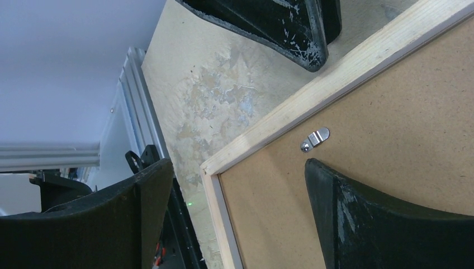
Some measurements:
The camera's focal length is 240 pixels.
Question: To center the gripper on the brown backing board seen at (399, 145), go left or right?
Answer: right

